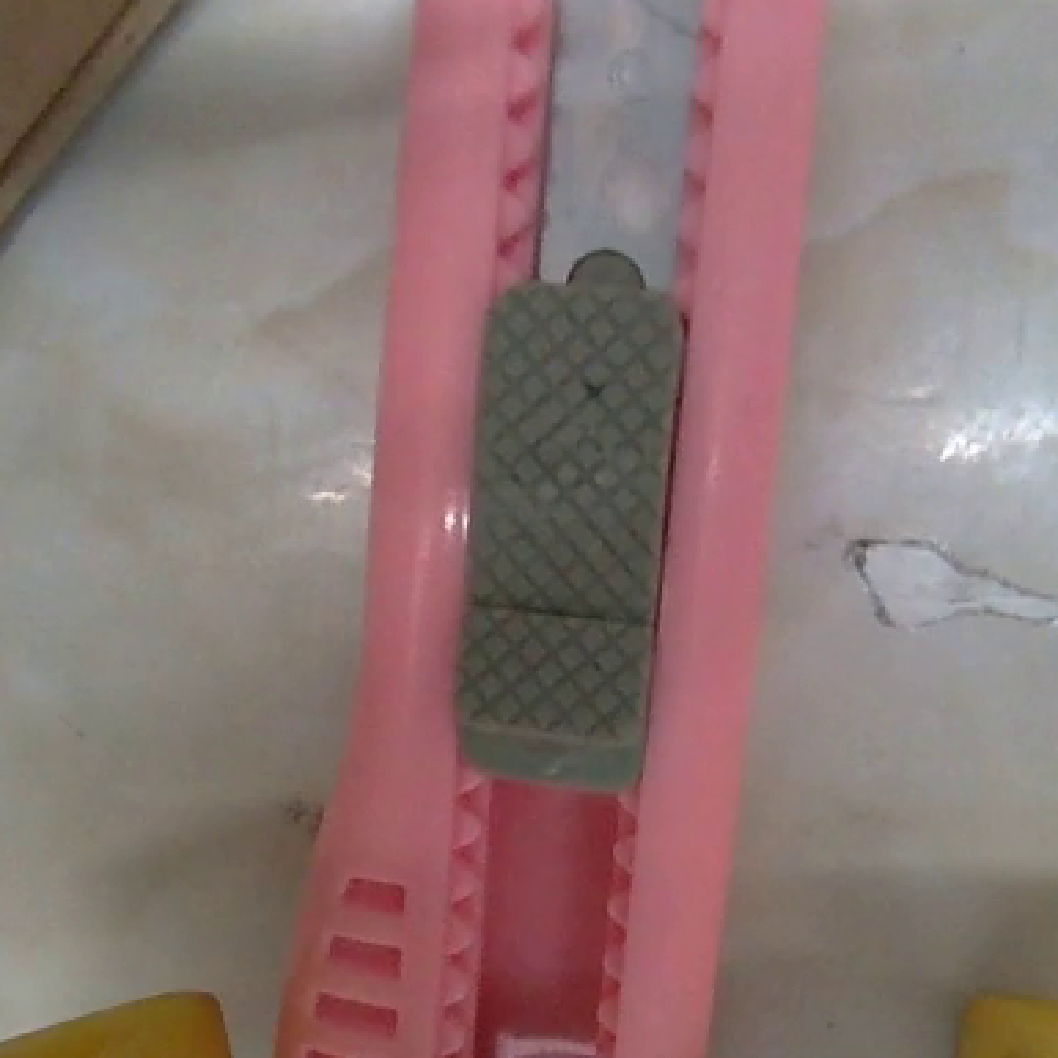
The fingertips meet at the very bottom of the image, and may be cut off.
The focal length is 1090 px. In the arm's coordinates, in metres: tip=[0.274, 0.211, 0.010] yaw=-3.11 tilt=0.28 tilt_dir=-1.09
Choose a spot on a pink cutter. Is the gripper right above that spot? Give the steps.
Pink cutter: at (490, 1053)
Going straight down, the gripper lands at: (593, 1046)
Error right in the image ~ -0.008 m
Error up in the image ~ -0.001 m
Image right, in the arm's axes = (cos(yaw), sin(yaw)) = (cos(-3.11), sin(-3.11)) = (-1.000, -0.032)
Image up, in the arm's axes = (-sin(yaw), cos(yaw)) = (0.032, -1.000)
Move = error right * image right + error up * image up = -0.008 * (-1.000, -0.032) + (-0.001) * (0.032, -1.000) = (0.008, 0.001) m
Target = tip + move = (0.274, 0.211) + (0.008, 0.001) = (0.282, 0.212) m
Length of the move = sqrt(0.008**2 + 0.001**2) = 0.008 m
Lined up (within 0.02 m)? 0.008 < 0.02, so yes
